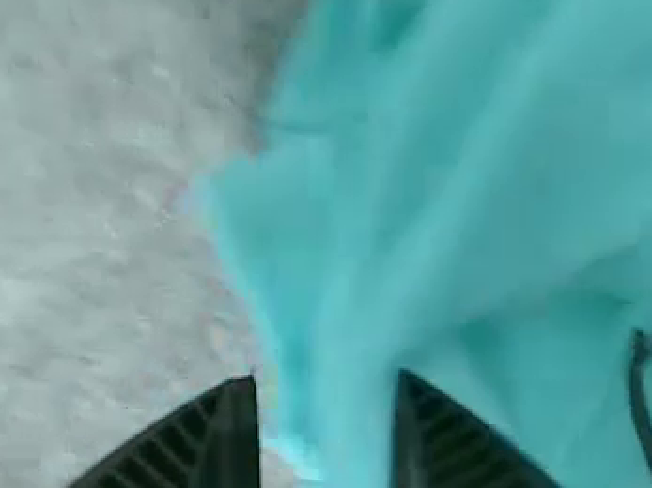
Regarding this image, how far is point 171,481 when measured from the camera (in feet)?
0.354

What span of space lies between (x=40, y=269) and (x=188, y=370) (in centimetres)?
5.0

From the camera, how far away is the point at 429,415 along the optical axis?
123 millimetres

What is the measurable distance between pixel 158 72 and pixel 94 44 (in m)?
0.018

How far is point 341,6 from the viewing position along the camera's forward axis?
20.8 centimetres

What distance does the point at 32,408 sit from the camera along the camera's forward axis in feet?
0.794

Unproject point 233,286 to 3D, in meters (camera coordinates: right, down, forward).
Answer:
(-0.025, 0.012, 0.230)

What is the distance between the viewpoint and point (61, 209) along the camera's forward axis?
231 mm

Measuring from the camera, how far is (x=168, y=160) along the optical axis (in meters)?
0.226

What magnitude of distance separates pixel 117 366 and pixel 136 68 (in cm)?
8.3

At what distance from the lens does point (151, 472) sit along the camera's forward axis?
10.7 cm

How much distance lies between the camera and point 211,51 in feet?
0.722

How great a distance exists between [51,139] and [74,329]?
0.053 meters

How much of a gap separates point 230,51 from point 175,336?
0.259ft

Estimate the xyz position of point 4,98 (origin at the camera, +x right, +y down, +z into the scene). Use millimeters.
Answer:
(-86, -39, 227)

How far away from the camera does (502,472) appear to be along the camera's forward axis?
0.107 metres

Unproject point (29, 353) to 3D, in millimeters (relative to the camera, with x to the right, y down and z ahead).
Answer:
(-85, 31, 239)

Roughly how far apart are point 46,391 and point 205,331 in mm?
51
